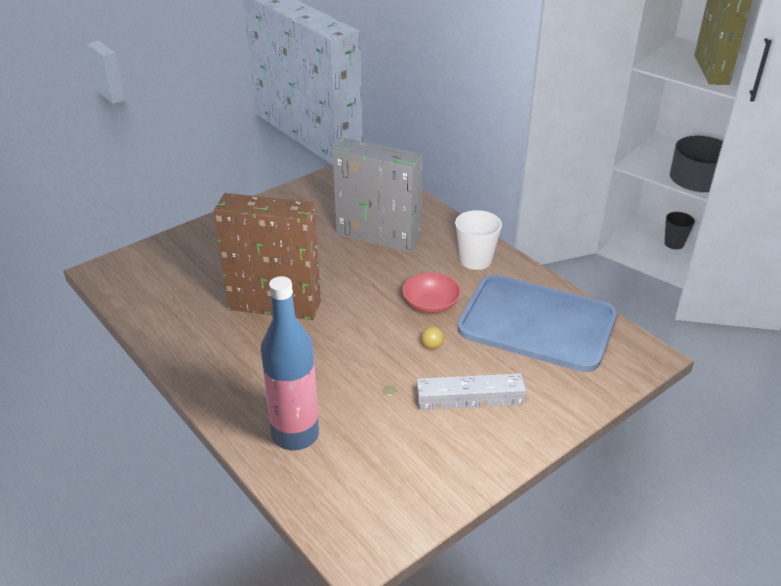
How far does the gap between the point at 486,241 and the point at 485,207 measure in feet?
4.573

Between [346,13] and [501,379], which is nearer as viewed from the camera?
[501,379]

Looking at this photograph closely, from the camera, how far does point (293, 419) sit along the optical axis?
4.236 feet

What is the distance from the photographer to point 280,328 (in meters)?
1.205

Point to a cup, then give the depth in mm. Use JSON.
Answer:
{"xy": [477, 246], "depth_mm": 1652}

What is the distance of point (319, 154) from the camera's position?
327.9 centimetres

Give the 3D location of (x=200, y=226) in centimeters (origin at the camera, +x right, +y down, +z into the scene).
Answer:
(-40.3, -14.2, 181.7)

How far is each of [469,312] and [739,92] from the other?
3.308 feet

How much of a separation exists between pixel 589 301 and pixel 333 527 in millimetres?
673

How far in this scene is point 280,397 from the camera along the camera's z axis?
126.4cm

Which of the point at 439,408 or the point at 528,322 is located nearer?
the point at 439,408

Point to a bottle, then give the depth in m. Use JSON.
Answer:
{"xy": [289, 373], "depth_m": 1.232}

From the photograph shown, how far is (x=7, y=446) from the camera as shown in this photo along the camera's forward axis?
215.6cm

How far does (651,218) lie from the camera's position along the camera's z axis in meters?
2.944

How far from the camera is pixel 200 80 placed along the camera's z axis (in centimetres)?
382.0

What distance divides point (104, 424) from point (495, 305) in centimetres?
115.9

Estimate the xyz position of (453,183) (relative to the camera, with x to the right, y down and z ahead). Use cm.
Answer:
(23.1, -40.3, 314.4)

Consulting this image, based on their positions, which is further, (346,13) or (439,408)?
(346,13)

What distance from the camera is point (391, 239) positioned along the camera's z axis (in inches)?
68.49
